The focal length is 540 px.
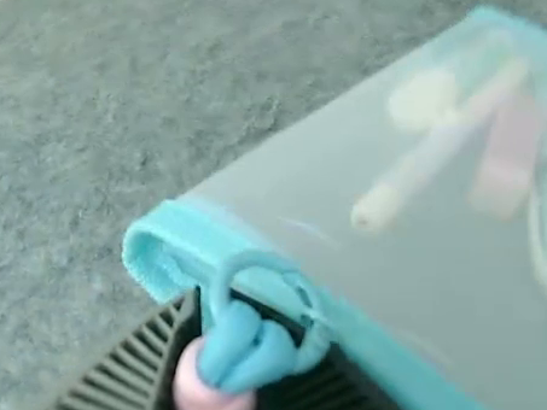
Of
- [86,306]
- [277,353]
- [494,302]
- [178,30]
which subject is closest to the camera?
[277,353]

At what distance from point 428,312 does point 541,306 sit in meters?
0.038

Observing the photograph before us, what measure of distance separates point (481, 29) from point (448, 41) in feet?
0.058

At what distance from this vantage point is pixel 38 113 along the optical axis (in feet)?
1.021

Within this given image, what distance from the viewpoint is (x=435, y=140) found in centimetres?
24.7

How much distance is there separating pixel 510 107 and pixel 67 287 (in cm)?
21.5

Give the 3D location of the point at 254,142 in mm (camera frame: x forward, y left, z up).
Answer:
(265, 9, 30)

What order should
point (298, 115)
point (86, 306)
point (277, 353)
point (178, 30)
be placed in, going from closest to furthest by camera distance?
point (277, 353) → point (86, 306) → point (298, 115) → point (178, 30)

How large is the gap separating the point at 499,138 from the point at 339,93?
0.253 feet

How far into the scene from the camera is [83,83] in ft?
1.043

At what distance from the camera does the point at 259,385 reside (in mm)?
89

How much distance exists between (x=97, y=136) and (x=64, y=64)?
0.075m

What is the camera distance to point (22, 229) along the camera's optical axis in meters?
0.262

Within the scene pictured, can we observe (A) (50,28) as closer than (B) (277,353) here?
No

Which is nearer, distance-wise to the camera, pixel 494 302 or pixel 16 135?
pixel 494 302

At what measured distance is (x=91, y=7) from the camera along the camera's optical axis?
364 millimetres

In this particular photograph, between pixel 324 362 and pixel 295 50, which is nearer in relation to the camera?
pixel 324 362

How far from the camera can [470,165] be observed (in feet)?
0.773

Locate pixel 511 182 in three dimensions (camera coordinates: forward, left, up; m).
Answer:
(0.228, -0.098, 0.009)

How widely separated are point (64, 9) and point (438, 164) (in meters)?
0.277

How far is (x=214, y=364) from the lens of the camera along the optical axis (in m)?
0.087

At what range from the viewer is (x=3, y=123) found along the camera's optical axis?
31.3cm

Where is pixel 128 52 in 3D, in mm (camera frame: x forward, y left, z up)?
(327, 87, 92)
